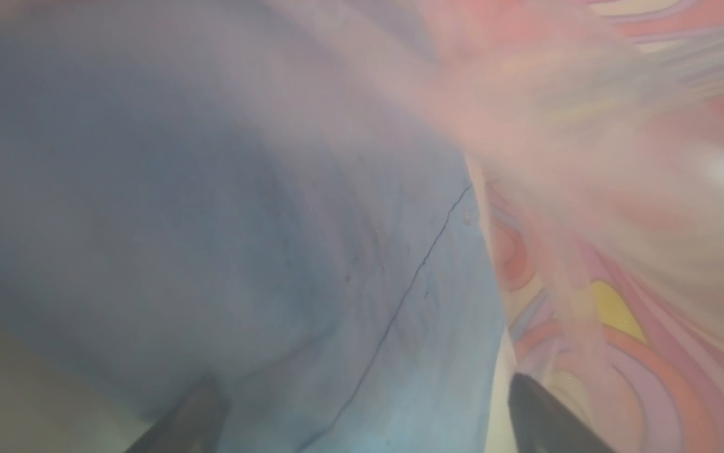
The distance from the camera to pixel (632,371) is 0.432 meters.
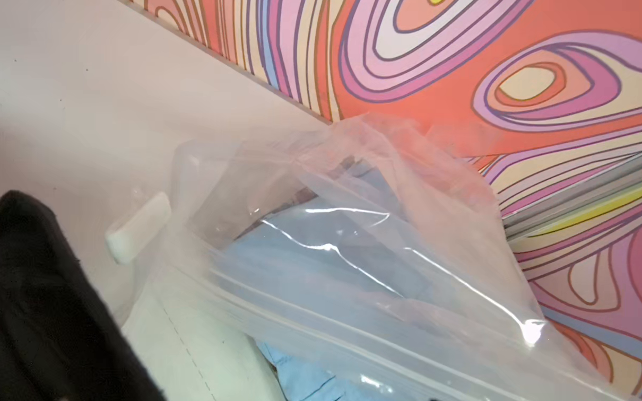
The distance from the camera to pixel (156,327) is 0.247 meters.
